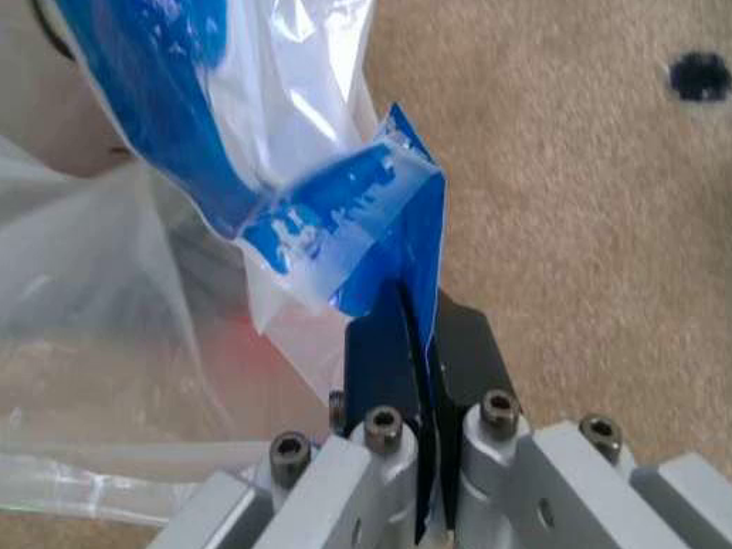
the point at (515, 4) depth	47.4cm
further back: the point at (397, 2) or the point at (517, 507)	the point at (397, 2)
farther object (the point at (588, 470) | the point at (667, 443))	the point at (667, 443)
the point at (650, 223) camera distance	41.1cm
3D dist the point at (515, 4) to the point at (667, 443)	33.6cm
